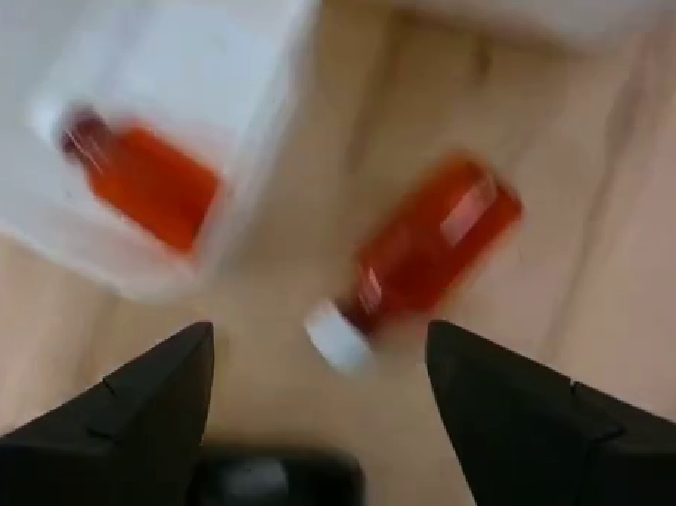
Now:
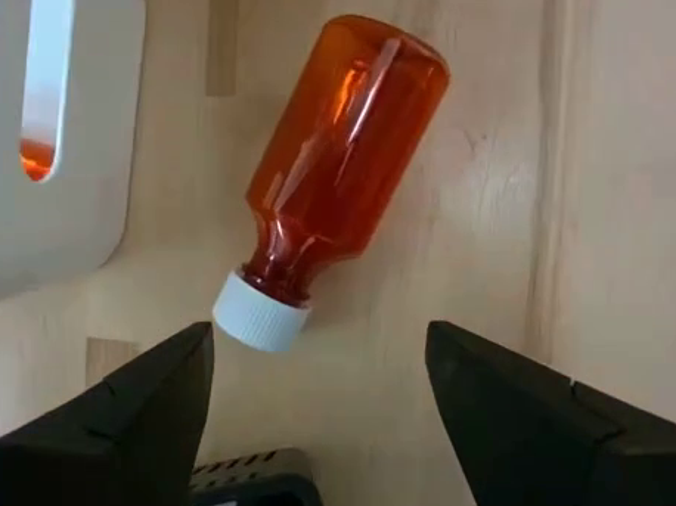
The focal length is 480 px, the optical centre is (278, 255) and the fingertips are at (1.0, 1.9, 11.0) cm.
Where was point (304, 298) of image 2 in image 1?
[376, 332]
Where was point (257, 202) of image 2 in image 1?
[364, 260]
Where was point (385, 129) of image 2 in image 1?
[469, 238]
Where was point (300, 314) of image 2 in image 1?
[371, 345]
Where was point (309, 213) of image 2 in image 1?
[396, 276]
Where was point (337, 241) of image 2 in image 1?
[412, 301]
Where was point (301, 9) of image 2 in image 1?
[428, 128]
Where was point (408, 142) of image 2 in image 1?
[480, 250]
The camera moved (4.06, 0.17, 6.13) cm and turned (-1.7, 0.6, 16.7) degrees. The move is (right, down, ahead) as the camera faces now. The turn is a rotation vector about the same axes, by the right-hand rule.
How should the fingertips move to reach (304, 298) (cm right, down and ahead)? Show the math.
In image 1: (376, 332)
Lens distortion: small
With the camera's turn undone = (376, 332) rotated by (1.7, -0.6, -16.7) degrees = (386, 287)
Shift in x = 386 − 304 = 82 px
Pixels from centre = 386 − 278 = 108 px
Depth = (focal length × move right − pixels from centre × move ahead) / shift = (480 × 4.06 − 108 × 6.13) / 82 = (1948.8 − 662.04) / 82 = 1286.76 / 82 = 15.7 cm
Right of the camera = (x − centre x) × depth / focal length = (304 − 278) × 15.7 / 480 = 0.9 cm
Down from the camera = (y − centre y) × depth / focal length = (298 − 255) × 15.7 / 480 = 1.4 cm
Offset = (right, down, depth) − fingertips = (0.9, 1.4, 15.7) − (1.0, 1.9, 11.0) = (-0.1, -0.5, 4.7) cm
Between the fingers? no
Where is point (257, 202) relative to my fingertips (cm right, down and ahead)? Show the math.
In image 1: (364, 260)
Lens distortion: small
With the camera's turn undone = (364, 260) rotated by (1.7, -0.6, -16.7) degrees = (355, 222)
Shift in x = 355 − 257 = 98 px
Pixels from centre = 355 − 278 = 77 px
Depth = (focal length × move right − pixels from centre × move ahead) / shift = (480 × 4.06 − 77 × 6.13) / 98 = (1948.8 − 472.01) / 98 = 1476.79 / 98 = 15.1 cm
Right of the camera = (x − centre x) × depth / focal length = (257 − 278) × 15.1 / 480 = -0.7 cm
Down from the camera = (y − centre y) × depth / focal length = (202 − 255) × 15.1 / 480 = -1.7 cm
Offset = (right, down, depth) − fingertips = (-0.7, -1.7, 15.1) − (1.0, 1.9, 11.0) = (-1.7, -3.6, 4.1) cm
Between the fingers? no
